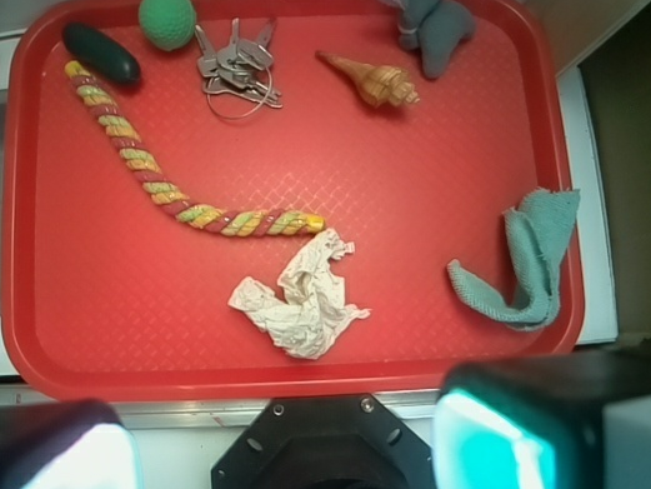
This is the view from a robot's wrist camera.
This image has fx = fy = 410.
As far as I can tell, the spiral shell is 31.2 centimetres from the camera.
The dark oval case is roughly 2.7 centimetres across.
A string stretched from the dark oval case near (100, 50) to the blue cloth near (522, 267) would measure 36.7 centimetres.
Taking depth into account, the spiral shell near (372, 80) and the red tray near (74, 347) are 30.8 centimetres apart.
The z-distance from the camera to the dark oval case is 31.3 centimetres.
